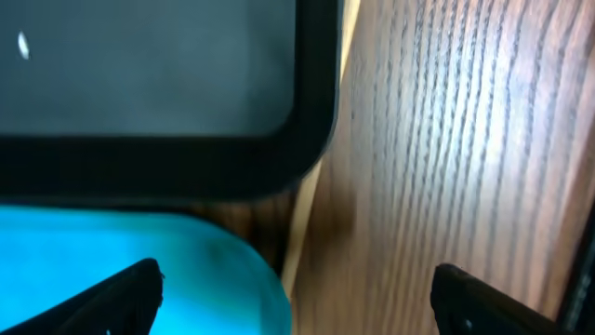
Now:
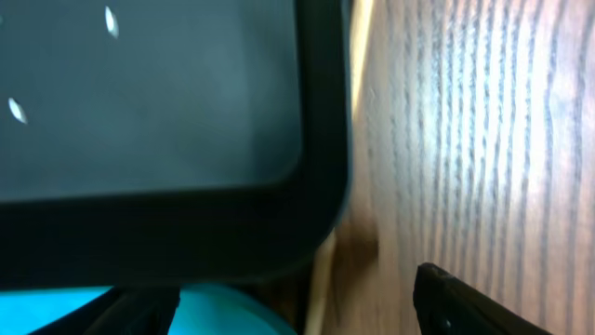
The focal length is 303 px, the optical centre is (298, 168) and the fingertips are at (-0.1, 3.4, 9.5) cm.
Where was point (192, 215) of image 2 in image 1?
[188, 157]
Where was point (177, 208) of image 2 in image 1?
[173, 151]
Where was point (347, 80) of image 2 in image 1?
[338, 41]
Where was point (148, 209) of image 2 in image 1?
[145, 150]
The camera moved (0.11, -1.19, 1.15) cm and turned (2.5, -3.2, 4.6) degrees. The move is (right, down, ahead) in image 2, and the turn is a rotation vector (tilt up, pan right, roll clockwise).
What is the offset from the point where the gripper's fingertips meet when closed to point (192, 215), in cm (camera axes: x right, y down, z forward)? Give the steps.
In image 1: (188, 157)
Lens distortion: small
Without the rotation = (188, 157) rotated by (-2.5, 3.2, -4.6) degrees = (207, 178)
Disparity in y = 178 - 215 = -37 px
Pixels from centre = 178 - 168 = 10 px
Depth = (focal length × move down - pixels from centre × move ahead) / disparity = (303 × (-1.19) - 10 × 1.15) / (-37) = (-360.57 - 11.5) / (-37) = -372.07 / (-37) = 10.1 cm
Right of the camera = (x - centre x) × depth / focal length = (192 - 298) × 10.1 / 303 = -3.5 cm
Down from the camera = (y - centre y) × depth / focal length = (215 - 168) × 10.1 / 303 = 1.6 cm
Offset = (right, down, depth) - fingertips = (-3.5, 1.6, 10.1) - (-0.1, 3.4, 9.5) = (-3.4, -1.8, 0.6) cm
Between the fingers? maybe
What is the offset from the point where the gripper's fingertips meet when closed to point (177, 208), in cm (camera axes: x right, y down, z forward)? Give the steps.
In image 1: (173, 151)
Lens distortion: small
Without the rotation = (173, 151) rotated by (-2.5, 3.2, -4.6) degrees = (192, 174)
Disparity in y = 174 - 208 = -34 px
Pixels from centre = 174 - 168 = 6 px
Depth = (focal length × move down - pixels from centre × move ahead) / disparity = (303 × (-1.19) - 6 × 1.15) / (-34) = (-360.57 - 6.9) / (-34) = -367.47 / (-34) = 10.8 cm
Right of the camera = (x - centre x) × depth / focal length = (177 - 298) × 10.8 / 303 = -4.3 cm
Down from the camera = (y - centre y) × depth / focal length = (208 - 168) × 10.8 / 303 = 1.4 cm
Offset = (right, down, depth) - fingertips = (-4.3, 1.4, 10.8) - (-0.1, 3.4, 9.5) = (-4.2, -2.0, 1.3) cm
Between the fingers? no
